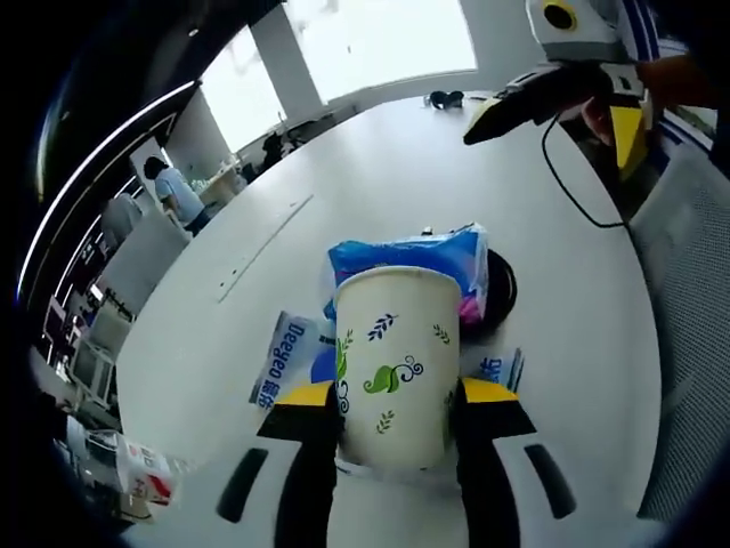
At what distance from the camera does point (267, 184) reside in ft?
2.39

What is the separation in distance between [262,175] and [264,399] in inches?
39.99

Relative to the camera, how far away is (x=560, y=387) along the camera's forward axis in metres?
0.13

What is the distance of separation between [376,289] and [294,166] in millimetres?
866

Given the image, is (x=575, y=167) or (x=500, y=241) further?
(x=575, y=167)

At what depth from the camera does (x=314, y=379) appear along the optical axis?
0.618 feet

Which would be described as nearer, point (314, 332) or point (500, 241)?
point (314, 332)

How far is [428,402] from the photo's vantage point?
0.271ft

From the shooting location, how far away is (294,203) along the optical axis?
49.2 centimetres

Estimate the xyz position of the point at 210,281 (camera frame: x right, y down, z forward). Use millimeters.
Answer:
(-364, 0, 396)

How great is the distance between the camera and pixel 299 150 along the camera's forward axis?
999 mm

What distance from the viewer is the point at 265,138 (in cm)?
210.7

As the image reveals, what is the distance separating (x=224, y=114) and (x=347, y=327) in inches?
181.03

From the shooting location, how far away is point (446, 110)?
0.80 metres

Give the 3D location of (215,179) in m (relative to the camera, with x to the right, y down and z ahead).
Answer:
(-2.343, -1.368, 2.426)

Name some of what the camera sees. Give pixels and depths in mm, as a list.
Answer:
- white table (388, 160): 502 mm

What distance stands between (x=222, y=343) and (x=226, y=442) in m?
0.14
